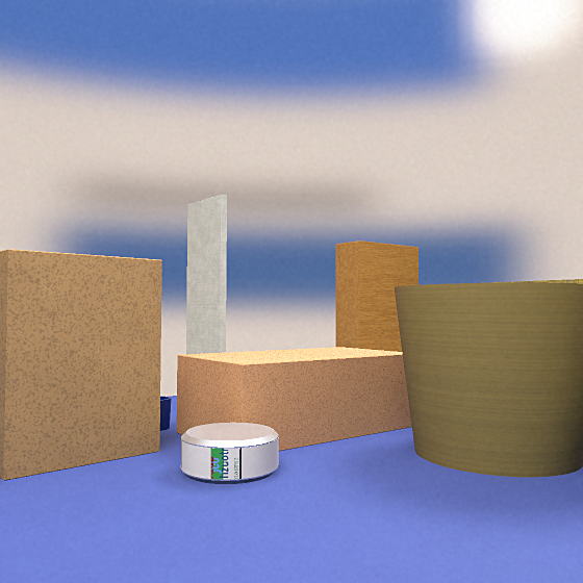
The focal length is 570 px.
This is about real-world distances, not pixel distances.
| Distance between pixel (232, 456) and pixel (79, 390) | 16 cm |
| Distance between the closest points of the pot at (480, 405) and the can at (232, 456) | 14 cm |
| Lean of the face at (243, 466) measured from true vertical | 0 degrees |
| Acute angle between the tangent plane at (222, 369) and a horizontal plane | 90 degrees |
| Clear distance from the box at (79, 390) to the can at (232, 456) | 6 cm |
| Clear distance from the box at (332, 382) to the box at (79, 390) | 5 cm |
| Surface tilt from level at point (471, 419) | 83 degrees |
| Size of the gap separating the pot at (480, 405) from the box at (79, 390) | 23 cm |
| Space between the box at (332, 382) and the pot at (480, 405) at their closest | 5 cm |
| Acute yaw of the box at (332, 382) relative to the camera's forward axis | 53 degrees |
